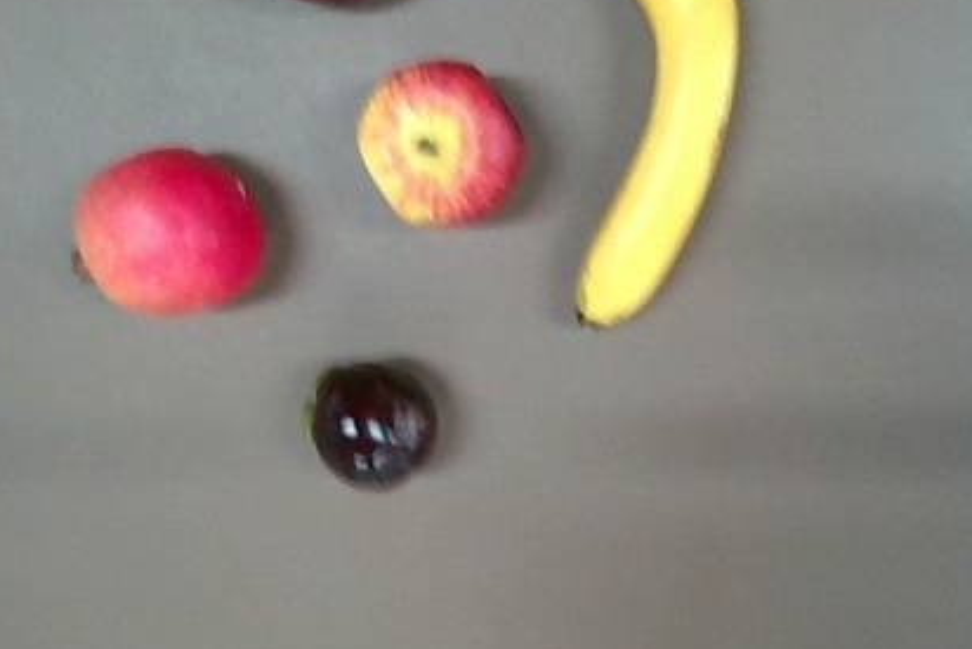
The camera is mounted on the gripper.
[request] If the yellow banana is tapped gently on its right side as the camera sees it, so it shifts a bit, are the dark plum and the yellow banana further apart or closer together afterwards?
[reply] closer together
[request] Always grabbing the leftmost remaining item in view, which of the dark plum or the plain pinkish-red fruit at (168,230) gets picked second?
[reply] the dark plum
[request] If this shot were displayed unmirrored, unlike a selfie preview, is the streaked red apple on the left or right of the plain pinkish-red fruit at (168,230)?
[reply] right
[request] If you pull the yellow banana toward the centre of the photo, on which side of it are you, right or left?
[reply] left
